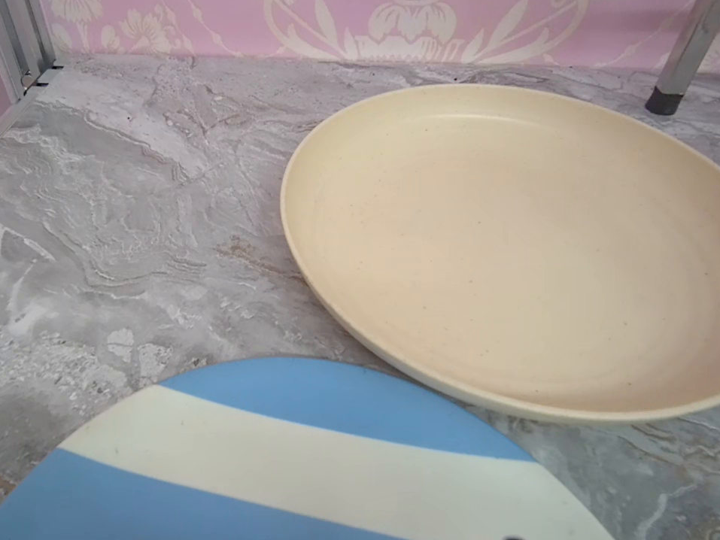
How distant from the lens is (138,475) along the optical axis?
0.155 metres

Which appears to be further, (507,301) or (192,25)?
(192,25)

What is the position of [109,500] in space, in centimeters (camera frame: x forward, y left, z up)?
(14.8, 8.0, -7.0)

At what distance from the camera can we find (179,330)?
206 mm

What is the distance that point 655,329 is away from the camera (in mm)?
228

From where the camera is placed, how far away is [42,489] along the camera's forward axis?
0.144 metres

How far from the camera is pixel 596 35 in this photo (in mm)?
425

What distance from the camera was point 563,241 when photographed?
0.260 meters

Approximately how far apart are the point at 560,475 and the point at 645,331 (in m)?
0.072

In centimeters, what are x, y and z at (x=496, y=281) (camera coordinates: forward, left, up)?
(23.9, -5.5, -0.5)

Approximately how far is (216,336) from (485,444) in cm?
10.7

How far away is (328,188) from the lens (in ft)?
0.861

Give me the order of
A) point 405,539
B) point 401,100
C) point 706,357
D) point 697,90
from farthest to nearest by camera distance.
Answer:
1. point 697,90
2. point 401,100
3. point 706,357
4. point 405,539

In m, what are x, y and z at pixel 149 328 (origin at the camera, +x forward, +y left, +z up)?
(0.205, 0.091, -0.024)

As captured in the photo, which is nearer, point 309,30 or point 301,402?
point 301,402

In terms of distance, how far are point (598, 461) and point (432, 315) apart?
72 mm

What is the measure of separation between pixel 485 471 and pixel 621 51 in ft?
1.200

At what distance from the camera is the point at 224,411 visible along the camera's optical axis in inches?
6.89

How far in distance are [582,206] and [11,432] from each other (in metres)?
0.272

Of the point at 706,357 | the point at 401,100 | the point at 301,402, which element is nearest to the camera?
the point at 301,402

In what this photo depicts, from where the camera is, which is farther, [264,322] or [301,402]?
[264,322]

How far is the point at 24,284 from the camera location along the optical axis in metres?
0.212

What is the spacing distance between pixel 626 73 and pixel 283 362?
1.088ft
